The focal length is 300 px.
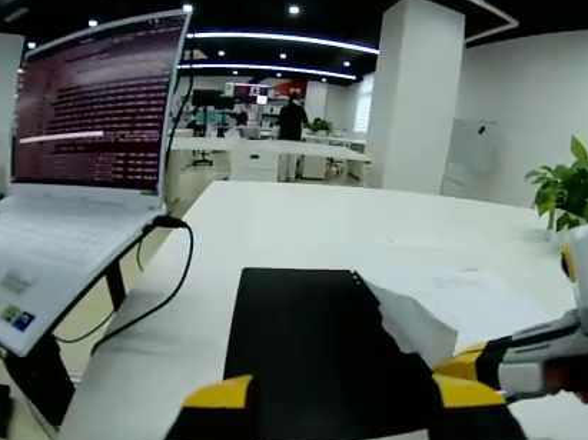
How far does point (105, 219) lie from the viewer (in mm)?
291

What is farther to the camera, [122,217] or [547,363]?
[122,217]

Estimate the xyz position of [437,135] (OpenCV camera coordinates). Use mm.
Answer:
(1455, -920, 2805)

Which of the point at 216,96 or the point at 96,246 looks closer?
the point at 96,246

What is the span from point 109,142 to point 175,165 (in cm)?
314.5

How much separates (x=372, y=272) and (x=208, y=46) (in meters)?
6.531

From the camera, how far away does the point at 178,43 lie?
29.1 cm

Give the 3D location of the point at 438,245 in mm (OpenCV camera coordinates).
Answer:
(341, 57, 655)

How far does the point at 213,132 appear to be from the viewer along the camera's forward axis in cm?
532.7

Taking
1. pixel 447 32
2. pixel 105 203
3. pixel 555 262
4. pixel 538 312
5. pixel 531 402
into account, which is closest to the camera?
pixel 531 402

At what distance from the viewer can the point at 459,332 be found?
329 mm

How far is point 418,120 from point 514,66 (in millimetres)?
1519

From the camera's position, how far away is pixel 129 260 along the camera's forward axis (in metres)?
1.940

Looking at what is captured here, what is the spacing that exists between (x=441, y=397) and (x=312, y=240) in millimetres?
550

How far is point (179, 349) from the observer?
0.302 m

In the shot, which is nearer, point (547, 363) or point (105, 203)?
point (547, 363)

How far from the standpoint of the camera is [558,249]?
698 millimetres

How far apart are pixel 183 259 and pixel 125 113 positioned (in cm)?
28.1

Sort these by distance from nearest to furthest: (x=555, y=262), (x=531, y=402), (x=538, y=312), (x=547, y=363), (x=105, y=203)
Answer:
(x=547, y=363), (x=531, y=402), (x=105, y=203), (x=538, y=312), (x=555, y=262)

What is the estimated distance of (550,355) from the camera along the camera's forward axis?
115 mm

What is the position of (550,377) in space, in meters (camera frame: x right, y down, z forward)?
(0.149, 0.094, 0.111)

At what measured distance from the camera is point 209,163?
5.606 meters

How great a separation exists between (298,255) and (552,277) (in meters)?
0.593
